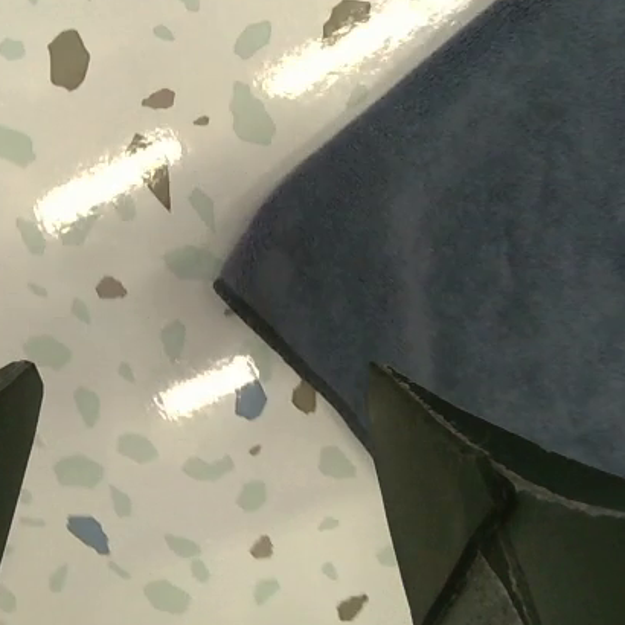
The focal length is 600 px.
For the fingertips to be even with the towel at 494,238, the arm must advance 0.061 m.
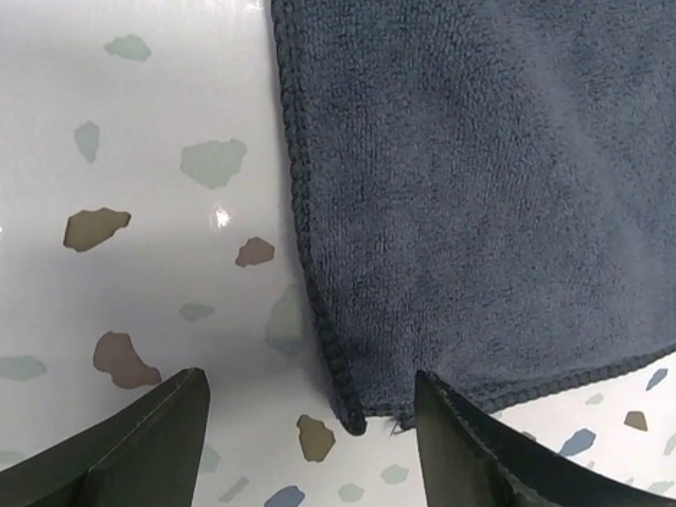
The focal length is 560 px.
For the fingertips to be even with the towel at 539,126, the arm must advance 0.049 m.
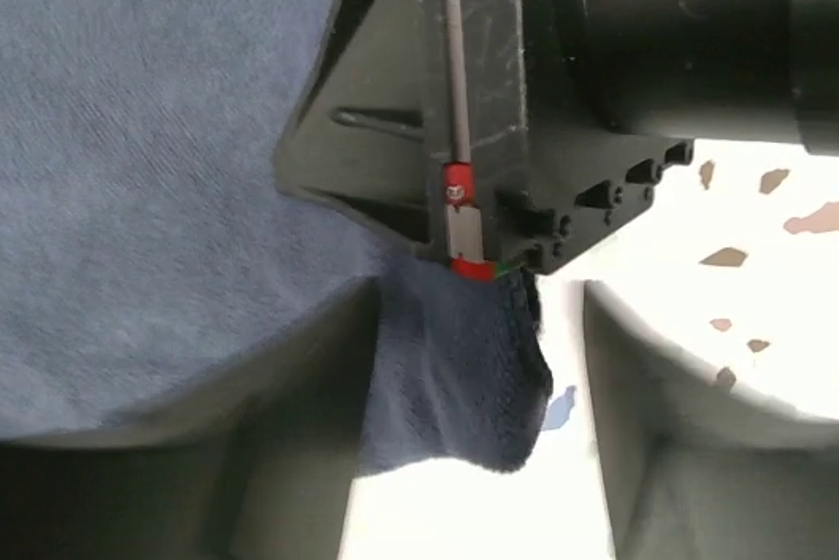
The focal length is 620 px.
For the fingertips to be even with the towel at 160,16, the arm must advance 0.061 m.
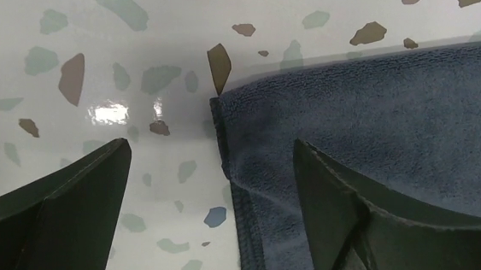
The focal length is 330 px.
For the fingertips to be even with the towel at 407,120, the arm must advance 0.029 m.
